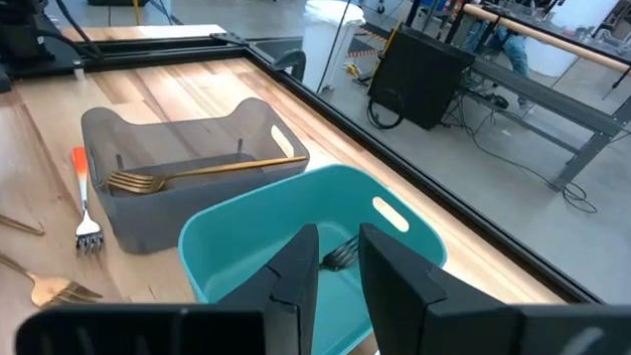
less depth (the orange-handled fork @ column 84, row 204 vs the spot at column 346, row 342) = the spot at column 346, row 342
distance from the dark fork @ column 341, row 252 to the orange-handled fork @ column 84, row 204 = 26.7 cm
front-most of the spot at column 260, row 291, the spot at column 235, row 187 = the spot at column 260, row 291
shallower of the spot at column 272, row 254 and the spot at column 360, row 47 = the spot at column 272, row 254
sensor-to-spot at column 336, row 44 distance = 224.8 cm
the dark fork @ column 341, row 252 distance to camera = 34.8 cm
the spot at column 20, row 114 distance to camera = 40.2 cm
